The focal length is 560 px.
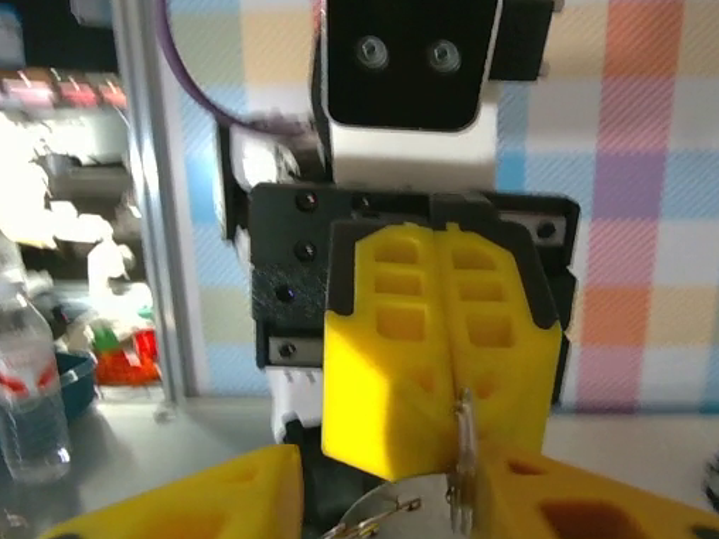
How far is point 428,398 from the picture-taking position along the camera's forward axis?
101 mm

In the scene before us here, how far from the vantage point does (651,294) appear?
72.9 centimetres

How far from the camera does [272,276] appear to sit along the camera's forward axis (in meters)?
0.169

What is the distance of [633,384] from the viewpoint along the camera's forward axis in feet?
2.514

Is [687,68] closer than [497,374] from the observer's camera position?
No

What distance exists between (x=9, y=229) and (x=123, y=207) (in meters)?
0.216

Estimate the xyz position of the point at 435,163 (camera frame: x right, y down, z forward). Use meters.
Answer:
(0.024, -0.034, 0.175)

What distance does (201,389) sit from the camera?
811mm

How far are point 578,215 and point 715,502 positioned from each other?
20.18 inches

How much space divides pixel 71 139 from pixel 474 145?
2.942 ft

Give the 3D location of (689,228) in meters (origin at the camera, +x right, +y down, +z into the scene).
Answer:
(0.426, -0.053, 0.701)

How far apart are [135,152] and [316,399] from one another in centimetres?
44.1

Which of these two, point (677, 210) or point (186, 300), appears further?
point (186, 300)

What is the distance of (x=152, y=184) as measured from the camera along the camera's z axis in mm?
715

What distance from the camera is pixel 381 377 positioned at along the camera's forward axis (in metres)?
0.104

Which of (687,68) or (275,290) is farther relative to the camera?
(687,68)

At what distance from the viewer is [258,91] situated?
69.8 cm
